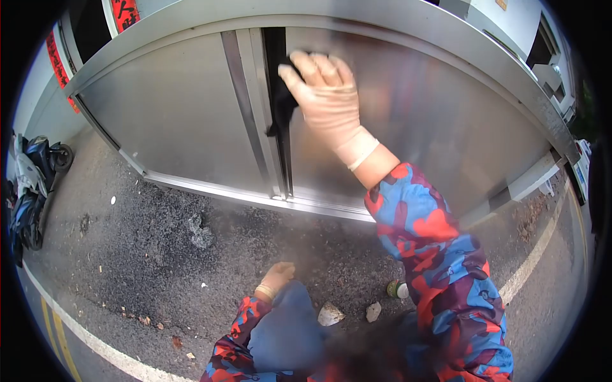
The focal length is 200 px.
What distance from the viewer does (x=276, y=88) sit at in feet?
0.869

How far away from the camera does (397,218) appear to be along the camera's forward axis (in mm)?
241

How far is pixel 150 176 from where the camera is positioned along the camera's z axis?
67.4 cm

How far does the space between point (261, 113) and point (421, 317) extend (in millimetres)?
403

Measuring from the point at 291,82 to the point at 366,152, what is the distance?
0.453 ft

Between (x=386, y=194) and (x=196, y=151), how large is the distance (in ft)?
3.206

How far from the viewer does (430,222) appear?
0.713ft

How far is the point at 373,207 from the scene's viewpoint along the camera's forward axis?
259mm

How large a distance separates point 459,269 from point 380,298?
62.3 centimetres

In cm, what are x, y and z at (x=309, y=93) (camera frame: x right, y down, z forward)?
(0.4, -11.8, 21.8)

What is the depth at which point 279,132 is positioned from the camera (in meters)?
0.351

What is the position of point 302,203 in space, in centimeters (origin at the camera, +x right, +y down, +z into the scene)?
(-0.9, 4.5, 64.7)

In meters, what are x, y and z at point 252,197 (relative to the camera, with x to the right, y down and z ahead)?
(-0.182, 0.028, 0.654)

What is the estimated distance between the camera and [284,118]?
1.045ft

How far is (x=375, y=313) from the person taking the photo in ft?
1.996

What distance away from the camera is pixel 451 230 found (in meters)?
0.208

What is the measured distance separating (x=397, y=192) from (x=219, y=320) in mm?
817

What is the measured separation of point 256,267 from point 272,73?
694 mm
